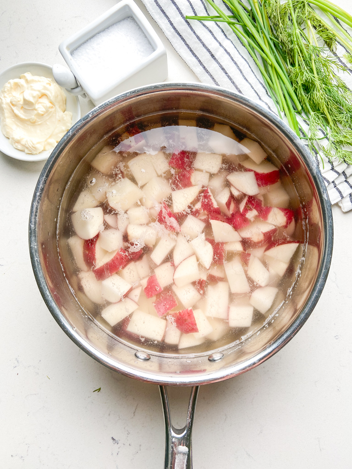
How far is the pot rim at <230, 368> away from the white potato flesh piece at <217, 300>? About 0.057 m.
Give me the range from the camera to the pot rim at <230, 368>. About 0.322 m.
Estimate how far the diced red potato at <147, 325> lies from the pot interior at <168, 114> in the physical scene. About 0.158 m.
